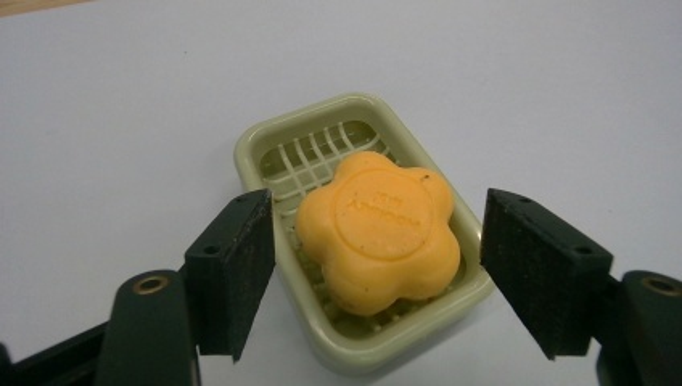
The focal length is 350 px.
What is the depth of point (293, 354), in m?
0.149
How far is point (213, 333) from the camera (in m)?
0.070
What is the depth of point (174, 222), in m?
0.179
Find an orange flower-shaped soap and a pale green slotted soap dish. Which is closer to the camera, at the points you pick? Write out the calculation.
Orange flower-shaped soap: pixel (378, 234), depth ≈ 12.5 cm
Pale green slotted soap dish: pixel (266, 145), depth ≈ 17.6 cm
Depths: 12.5 < 17.6
Closer: orange flower-shaped soap
